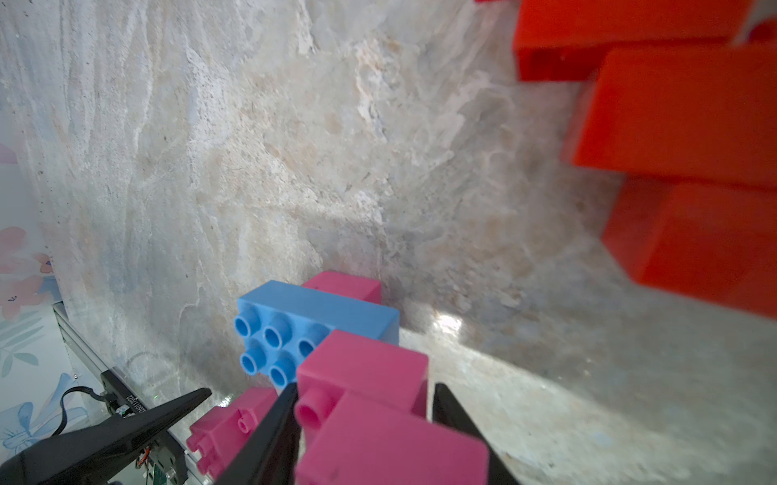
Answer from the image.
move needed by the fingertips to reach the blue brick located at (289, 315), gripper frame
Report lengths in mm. left by 31 millimeters, up by 21 millimeters, forward by 15 millimeters
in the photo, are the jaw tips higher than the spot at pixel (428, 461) yes
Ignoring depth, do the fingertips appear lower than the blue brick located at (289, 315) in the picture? yes
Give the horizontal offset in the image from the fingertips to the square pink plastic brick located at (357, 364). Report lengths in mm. left by 5 millimeters
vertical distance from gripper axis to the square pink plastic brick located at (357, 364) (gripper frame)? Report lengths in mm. up by 26 millimeters
